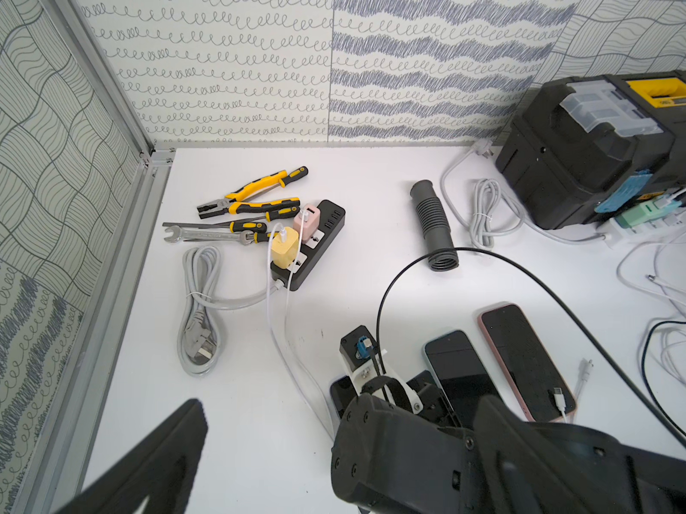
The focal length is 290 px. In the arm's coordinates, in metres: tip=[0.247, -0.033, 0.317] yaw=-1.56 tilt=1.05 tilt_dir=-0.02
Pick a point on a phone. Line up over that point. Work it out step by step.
Phone: at (522, 357)
Spot straight below the gripper: (327, 443)
Error right in the image ≈ 0.278 m
Error up in the image ≈ 0.098 m
Image right, in the arm's axes = (cos(yaw), sin(yaw)) = (cos(-1.56), sin(-1.56)) = (0.011, -1.000)
Image up, in the arm's axes = (-sin(yaw), cos(yaw)) = (1.000, 0.011)
Move = error right · image right + error up · image up = 0.278 · (0.011, -1.000) + 0.098 · (1.000, 0.011) = (0.101, -0.277) m
Target = tip + move = (0.247, -0.033) + (0.101, -0.277) = (0.348, -0.310) m
Length of the move = √(0.101² + (-0.277)²) = 0.295 m
Lined up to begin with (within 0.02 m)? 0.295 ≥ 0.02, so no
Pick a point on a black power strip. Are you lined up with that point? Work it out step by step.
Black power strip: at (331, 220)
Spot straight below the gripper: (327, 443)
Error right in the image ≈ -0.002 m
Error up in the image ≈ 0.299 m
Image right, in the arm's axes = (cos(yaw), sin(yaw)) = (cos(-1.56), sin(-1.56)) = (0.011, -1.000)
Image up, in the arm's axes = (-sin(yaw), cos(yaw)) = (1.000, 0.011)
Move = error right · image right + error up · image up = -0.002 · (0.011, -1.000) + 0.299 · (1.000, 0.011) = (0.299, 0.005) m
Target = tip + move = (0.247, -0.033) + (0.299, 0.005) = (0.546, -0.028) m
Length of the move = √(0.299² + 0.005²) = 0.299 m
Lined up (within 0.02 m)? 0.299 ≥ 0.02, so no
